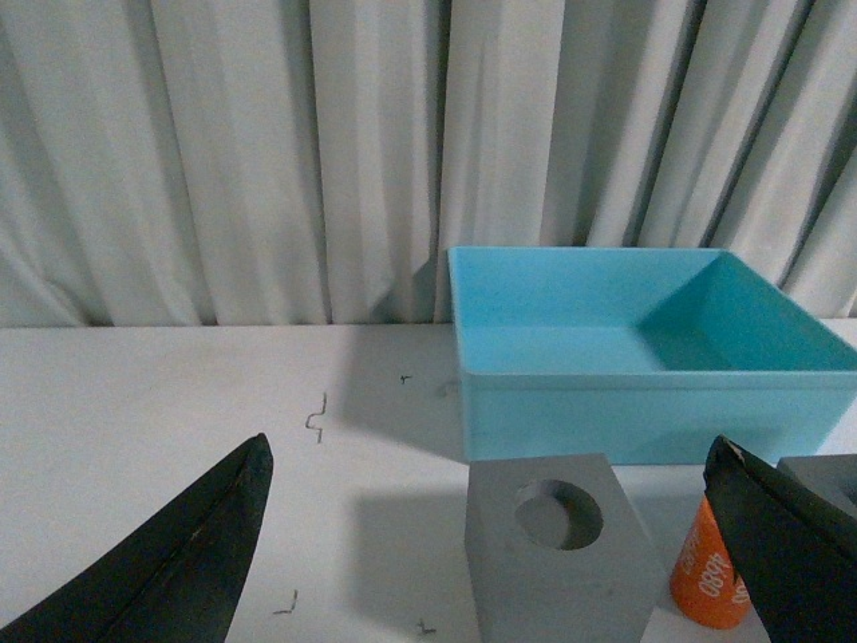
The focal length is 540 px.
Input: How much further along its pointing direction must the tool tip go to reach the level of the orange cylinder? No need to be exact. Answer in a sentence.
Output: For the fingertips to be even with the orange cylinder, the arm must advance 120 mm.
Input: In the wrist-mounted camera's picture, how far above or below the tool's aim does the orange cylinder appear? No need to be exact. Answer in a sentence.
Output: For the arm to point straight at the orange cylinder, its up/down shift in the gripper's own frame is 235 mm down.
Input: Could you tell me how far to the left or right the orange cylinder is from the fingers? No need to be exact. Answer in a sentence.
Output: The arm's lateral step to align the jaws with the orange cylinder is 156 mm to the right.
